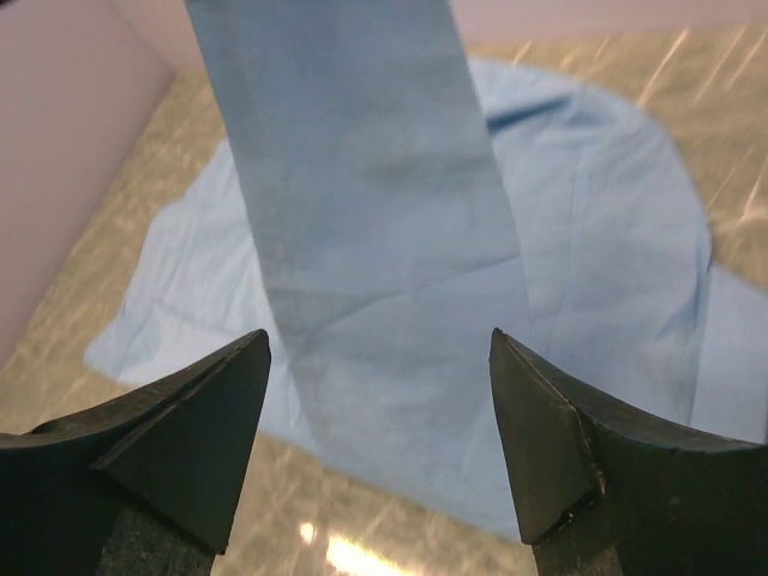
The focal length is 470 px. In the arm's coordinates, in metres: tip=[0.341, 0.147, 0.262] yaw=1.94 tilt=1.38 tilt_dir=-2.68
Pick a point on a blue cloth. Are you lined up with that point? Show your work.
Blue cloth: pixel (630, 309)
Going straight down, the gripper lands at: (526, 452)
Gap right in the picture ≈ 0.092 m
Gap up in the picture ≈ 0.101 m
Picture right, in the arm's axes = (cos(yaw), sin(yaw)) = (cos(1.94), sin(1.94)) = (-0.361, 0.933)
Picture up, in the arm's axes = (-sin(yaw), cos(yaw)) = (-0.933, -0.361)
Move = gap right * picture right + gap up * picture up = 0.092 * (-0.361, 0.933) + 0.101 * (-0.933, -0.361) = (-0.127, 0.049) m
Goal = tip + move = (0.341, 0.147) + (-0.127, 0.049) = (0.214, 0.196) m
Distance to move = sqrt((-0.127)^2 + 0.049^2) = 0.136 m
Lined up (within 0.02 m)? 0.136 >= 0.02, so no
